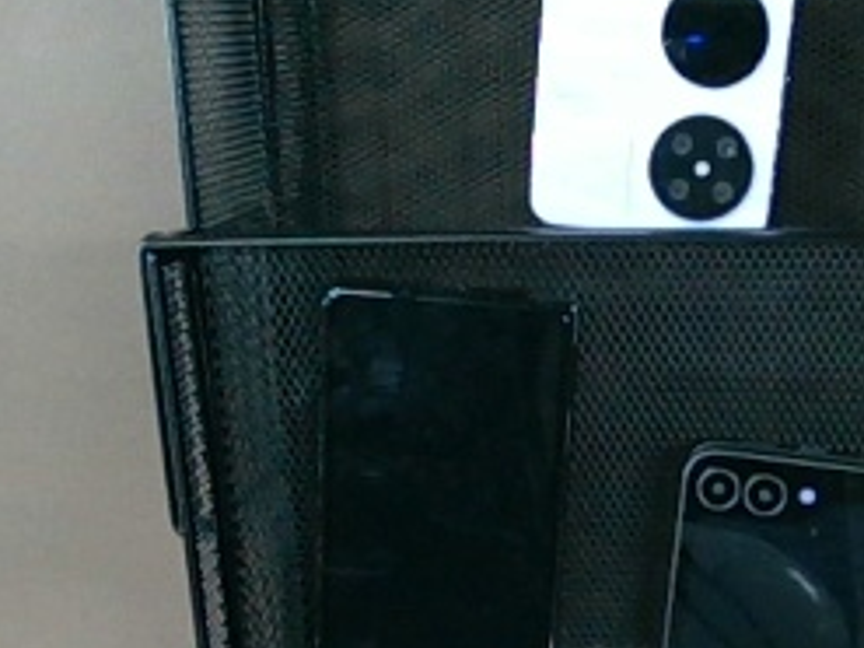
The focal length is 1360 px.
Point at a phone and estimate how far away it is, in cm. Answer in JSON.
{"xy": [445, 383], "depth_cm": 37.5}
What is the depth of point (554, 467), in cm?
38.0
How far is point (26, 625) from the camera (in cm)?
57.0
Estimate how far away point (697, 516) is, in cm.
38.4
